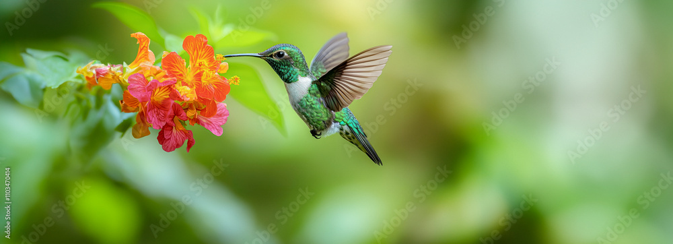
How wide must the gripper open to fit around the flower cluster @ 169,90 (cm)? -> About 7 centimetres across.
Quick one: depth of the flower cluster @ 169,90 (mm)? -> 279 millimetres from the camera.
